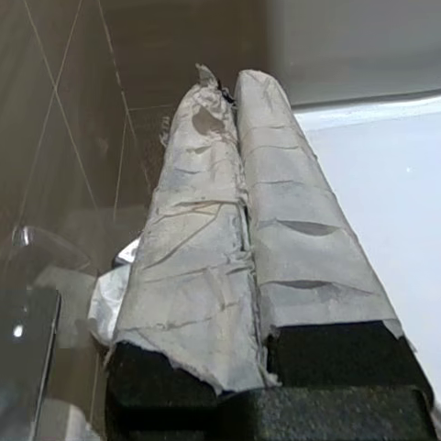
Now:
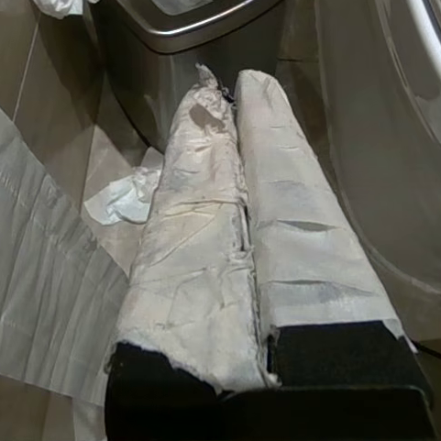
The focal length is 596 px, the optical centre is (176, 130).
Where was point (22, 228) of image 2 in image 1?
out of view
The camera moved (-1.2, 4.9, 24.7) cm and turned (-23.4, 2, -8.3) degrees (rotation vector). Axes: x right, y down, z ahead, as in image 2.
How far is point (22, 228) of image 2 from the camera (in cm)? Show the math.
Same point in image 1: out of view, so can't triangulate
Depth by eye ≈ 28.5 cm
